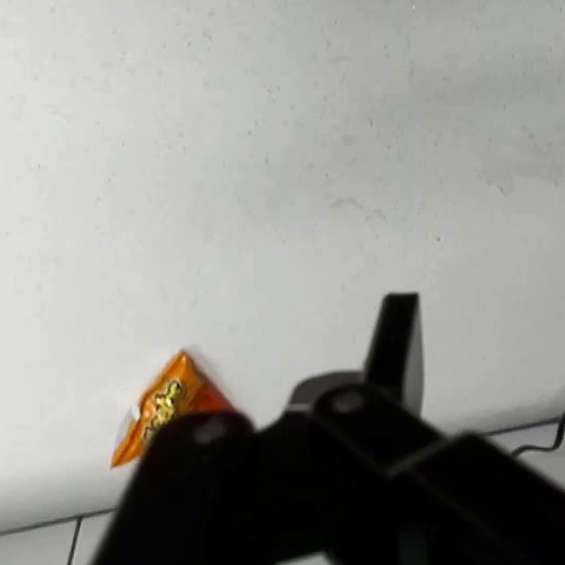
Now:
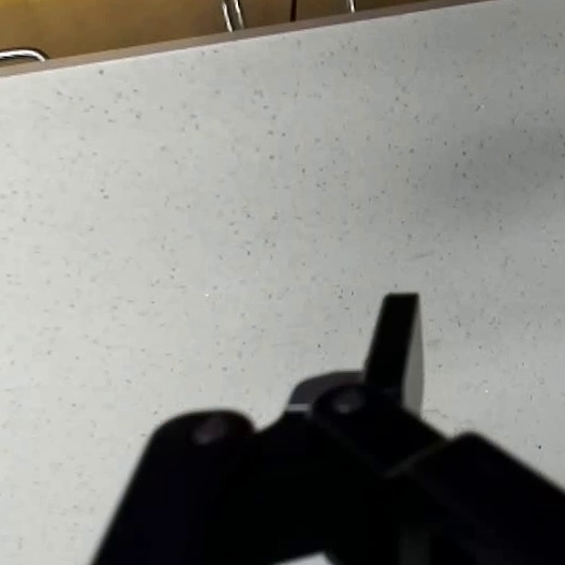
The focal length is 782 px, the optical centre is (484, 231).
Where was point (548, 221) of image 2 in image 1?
[449, 38]
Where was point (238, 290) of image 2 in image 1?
[180, 76]
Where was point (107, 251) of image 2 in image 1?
[66, 31]
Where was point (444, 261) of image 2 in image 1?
[358, 65]
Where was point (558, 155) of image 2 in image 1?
out of view
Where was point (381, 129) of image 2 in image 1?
out of view
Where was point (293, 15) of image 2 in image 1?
out of view
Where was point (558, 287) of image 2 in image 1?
[456, 98]
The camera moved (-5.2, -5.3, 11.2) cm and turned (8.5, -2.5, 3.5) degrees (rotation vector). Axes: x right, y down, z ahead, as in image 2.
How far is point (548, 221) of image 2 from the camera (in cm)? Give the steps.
Same point in image 1: (449, 38)
Lens distortion: small
Corrected for the turn = (449, 38) rotated by (-8.5, 2.5, -3.5) degrees = (476, 159)
Disparity in x = 476 − 548 = -72 px
Pixels from centre = 476 − 484 = -8 px
Depth = (focal length × move right − pixels from centre × move ahead) ÷ disparity = (782 × (-5.2) − (-8) × 11.2) ÷ (-72) = (-4066.4 − (-89.6)) ÷ (-72) = -3976.8 ÷ (-72) = 55.2 cm
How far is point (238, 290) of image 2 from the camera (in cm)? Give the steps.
Same point in image 1: (180, 76)
Lens distortion: small
Corrected for the turn = (180, 76) rotated by (-8.5, 2.5, -3.5) degrees = (218, 213)
Disparity in y = 213 − 290 = -77 px
Pixels from centre = 213 − 231 = -18 px
Depth = (focal length × move down − pixels from centre × move ahead) ÷ disparity = (782 × (-5.3) − (-18) × 11.2) ÷ (-77) = (-4144.6 − (-201.6)) ÷ (-77) = -3943 ÷ (-77) = 51.2 cm
